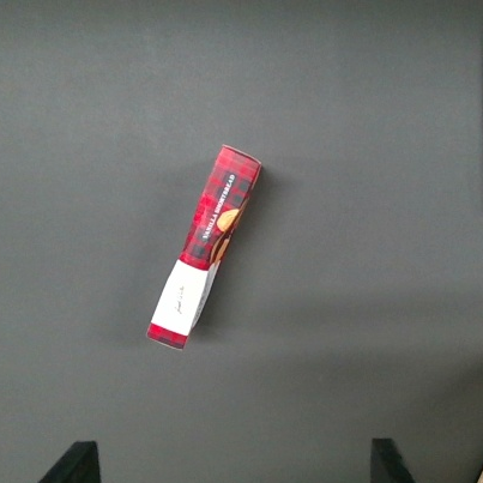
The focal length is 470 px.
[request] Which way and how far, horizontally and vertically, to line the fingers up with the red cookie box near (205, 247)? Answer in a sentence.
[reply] The lateral and vertical move bringing the gripper in line with the red cookie box near (205, 247) is 1.8 in left and 1.9 in up.
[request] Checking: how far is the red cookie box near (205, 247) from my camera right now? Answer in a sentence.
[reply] The red cookie box near (205, 247) lies at roughly 17.9 in from the camera.
